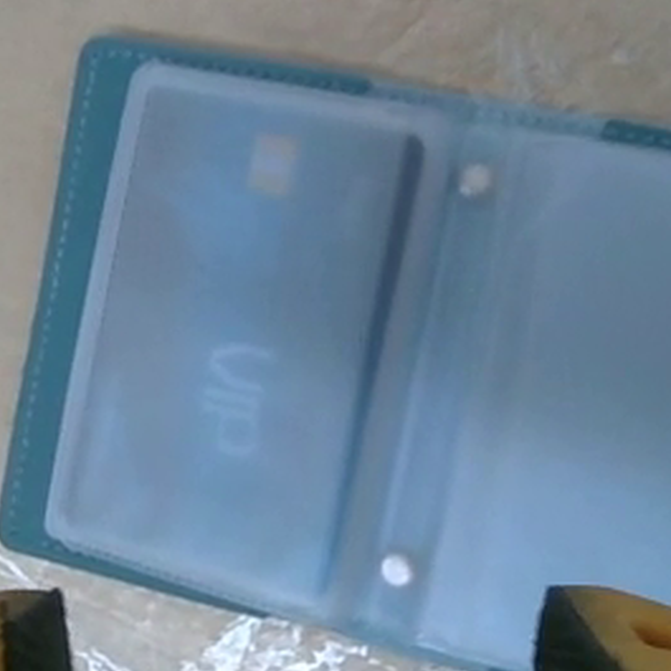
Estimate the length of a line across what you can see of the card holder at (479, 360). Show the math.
Physical span ≈ 10.3 cm
Opposite edges: (418, 656), (517, 108)
Span in the image = √((517 - 418)² + (656 - 108)²) = 557 px
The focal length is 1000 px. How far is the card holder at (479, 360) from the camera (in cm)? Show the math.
Distance = focal length · physical span / span in the image = 1000 · 10.3 / 557 = 18.5 cm
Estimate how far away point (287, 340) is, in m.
0.187
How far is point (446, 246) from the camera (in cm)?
18.1
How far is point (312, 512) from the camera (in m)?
0.185
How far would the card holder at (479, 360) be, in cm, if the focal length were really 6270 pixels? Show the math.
Distance = focal length · physical span / span in the image = 6270 · 10.3 / 557 = 115.9 cm
